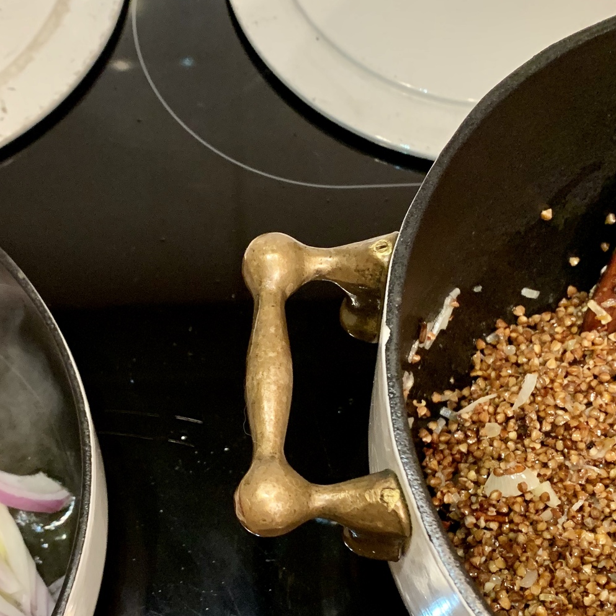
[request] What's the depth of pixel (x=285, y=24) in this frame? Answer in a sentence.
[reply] Its depth is about 423 mm.
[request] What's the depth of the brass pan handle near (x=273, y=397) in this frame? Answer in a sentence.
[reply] Its depth is about 285 mm.
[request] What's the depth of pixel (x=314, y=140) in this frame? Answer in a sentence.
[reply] Its depth is about 430 mm.
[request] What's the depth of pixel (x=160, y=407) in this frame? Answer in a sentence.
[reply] Its depth is about 399 mm.
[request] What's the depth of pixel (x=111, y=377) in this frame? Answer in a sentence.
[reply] Its depth is about 402 mm.
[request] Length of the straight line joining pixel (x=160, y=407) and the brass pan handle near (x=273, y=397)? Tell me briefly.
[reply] Around 120 mm, point to point.
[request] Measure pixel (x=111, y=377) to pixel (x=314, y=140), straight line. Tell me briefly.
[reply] 125 mm or so.
